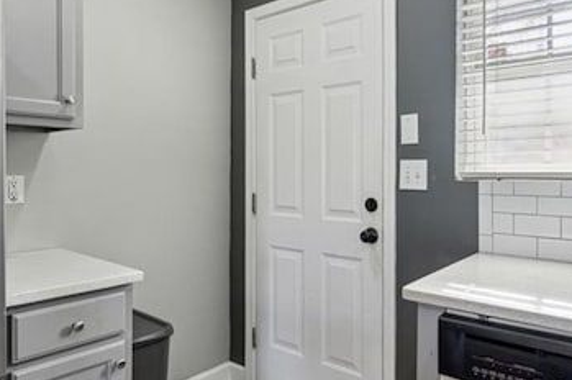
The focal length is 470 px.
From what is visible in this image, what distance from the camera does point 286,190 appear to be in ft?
8.36

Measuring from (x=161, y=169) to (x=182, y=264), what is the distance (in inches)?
21.0

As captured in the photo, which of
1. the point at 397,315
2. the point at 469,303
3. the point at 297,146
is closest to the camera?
the point at 469,303

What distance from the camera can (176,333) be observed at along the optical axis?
2608mm

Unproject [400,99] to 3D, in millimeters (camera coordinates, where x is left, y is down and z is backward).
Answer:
(-516, -407, -2048)

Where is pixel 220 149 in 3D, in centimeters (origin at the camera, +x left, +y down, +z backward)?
(37, -24, -282)

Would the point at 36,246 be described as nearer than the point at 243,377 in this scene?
Yes

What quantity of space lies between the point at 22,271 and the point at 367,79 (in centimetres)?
157

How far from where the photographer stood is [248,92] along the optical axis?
8.90ft

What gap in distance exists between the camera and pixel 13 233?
204 cm

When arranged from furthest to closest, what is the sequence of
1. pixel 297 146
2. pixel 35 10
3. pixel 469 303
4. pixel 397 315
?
pixel 297 146, pixel 397 315, pixel 35 10, pixel 469 303

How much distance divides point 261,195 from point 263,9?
1.04 metres

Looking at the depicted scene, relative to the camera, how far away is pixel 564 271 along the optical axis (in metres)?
1.48

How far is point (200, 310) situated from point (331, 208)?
100 cm

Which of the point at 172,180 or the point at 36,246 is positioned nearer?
the point at 36,246

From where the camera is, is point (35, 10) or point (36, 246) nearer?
point (35, 10)

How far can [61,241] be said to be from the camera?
219 cm

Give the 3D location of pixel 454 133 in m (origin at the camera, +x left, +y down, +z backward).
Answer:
(-0.70, -0.23, -1.87)

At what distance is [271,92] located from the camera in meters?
2.59

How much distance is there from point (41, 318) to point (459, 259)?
1.48m

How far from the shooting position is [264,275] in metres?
2.68

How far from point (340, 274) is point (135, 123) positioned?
49.8 inches

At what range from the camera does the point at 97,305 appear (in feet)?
5.27
